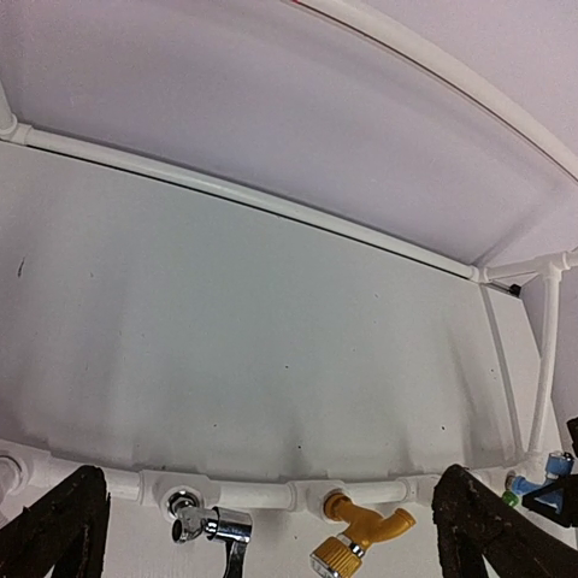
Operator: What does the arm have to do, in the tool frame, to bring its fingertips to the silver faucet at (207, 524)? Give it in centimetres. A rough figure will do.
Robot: 5 centimetres left; 19 centimetres down; 10 centimetres forward.
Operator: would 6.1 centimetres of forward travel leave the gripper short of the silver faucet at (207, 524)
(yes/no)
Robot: Yes.
